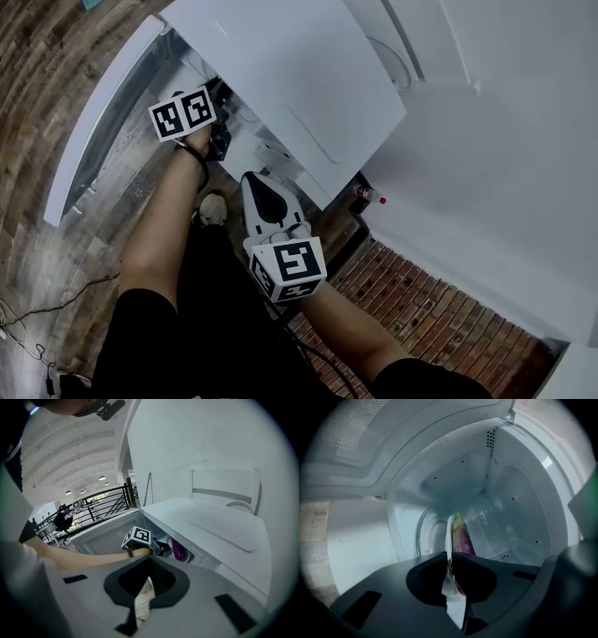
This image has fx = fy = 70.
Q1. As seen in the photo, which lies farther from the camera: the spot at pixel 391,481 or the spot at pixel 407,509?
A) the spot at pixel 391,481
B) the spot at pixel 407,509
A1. B

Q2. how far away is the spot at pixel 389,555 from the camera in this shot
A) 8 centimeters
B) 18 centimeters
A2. A

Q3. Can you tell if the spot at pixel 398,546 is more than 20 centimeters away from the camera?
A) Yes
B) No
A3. B

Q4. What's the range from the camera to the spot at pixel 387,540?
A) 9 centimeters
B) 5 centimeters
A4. A

